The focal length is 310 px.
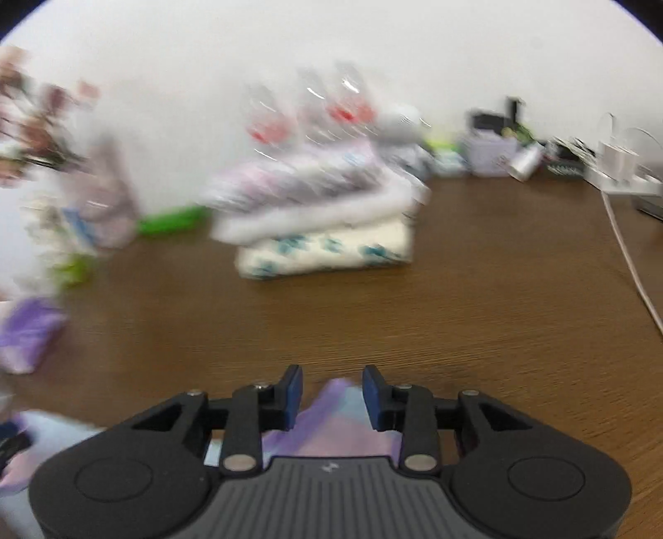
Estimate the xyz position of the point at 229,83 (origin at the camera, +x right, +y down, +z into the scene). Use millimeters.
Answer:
(-194, -411, 456)

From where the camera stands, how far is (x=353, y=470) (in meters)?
0.055

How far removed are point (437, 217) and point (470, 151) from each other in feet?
0.673

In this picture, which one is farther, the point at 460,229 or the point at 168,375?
the point at 460,229

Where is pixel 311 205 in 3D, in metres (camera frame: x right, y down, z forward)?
(-0.019, -0.089, 0.281)

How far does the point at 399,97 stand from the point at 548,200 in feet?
1.007

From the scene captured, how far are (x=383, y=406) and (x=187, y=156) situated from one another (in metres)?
0.665

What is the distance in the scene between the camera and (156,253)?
1.577 feet

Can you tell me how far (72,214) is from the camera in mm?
528

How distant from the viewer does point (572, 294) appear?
8.71 inches

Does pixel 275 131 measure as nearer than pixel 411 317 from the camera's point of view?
No

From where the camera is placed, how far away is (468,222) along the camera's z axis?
342mm

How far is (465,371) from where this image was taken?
0.199 meters

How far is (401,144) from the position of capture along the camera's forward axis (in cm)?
47.1

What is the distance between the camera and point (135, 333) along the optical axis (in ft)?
1.030

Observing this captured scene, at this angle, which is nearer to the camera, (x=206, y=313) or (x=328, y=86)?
(x=206, y=313)

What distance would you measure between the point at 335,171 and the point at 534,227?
0.824 feet
